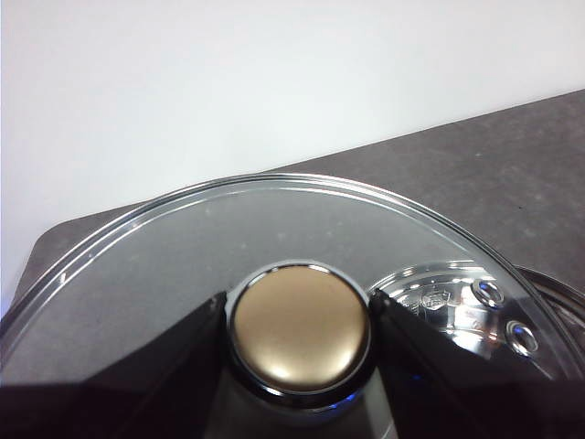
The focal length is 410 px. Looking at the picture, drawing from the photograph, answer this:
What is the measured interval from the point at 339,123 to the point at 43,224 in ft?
2.008

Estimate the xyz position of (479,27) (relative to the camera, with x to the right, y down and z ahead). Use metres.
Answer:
(0.342, -0.366, 0.794)

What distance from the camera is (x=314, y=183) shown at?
0.720 feet

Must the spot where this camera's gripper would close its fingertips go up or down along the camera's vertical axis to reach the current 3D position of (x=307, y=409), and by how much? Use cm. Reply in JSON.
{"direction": "down", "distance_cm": 1.9}

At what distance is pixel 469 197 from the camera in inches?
28.03

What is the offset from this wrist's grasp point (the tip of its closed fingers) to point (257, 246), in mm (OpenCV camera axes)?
(-20, -14, 66)

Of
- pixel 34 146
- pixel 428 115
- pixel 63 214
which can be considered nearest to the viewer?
pixel 34 146

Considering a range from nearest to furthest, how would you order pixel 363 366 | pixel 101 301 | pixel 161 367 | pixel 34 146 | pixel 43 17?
pixel 161 367 < pixel 363 366 < pixel 101 301 < pixel 43 17 < pixel 34 146

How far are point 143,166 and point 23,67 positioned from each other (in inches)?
9.40

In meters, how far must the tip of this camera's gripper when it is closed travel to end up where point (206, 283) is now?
0.068

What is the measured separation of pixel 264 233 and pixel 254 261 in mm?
16

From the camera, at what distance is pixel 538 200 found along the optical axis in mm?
681

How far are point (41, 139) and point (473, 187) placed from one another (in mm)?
751

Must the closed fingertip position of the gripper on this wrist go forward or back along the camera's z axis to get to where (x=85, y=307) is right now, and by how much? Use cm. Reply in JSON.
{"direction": "forward", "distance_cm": 4.3}

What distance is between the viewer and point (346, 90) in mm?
802

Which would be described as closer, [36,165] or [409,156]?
[36,165]

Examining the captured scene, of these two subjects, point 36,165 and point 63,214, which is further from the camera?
point 63,214

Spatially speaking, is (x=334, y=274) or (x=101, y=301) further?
(x=101, y=301)

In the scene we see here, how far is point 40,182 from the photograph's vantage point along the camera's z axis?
29.81 inches

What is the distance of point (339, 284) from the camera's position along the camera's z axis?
0.120 metres

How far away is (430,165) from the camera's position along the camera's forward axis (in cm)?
80.5

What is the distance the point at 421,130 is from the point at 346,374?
0.875m

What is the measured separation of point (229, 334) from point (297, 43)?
2.312ft

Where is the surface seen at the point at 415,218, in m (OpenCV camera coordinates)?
(0.059, -0.001, 0.211)

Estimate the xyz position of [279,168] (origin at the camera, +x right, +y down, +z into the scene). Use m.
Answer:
(-0.042, -0.108, 0.866)

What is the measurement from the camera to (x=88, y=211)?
815 mm

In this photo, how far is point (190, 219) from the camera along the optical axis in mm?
203
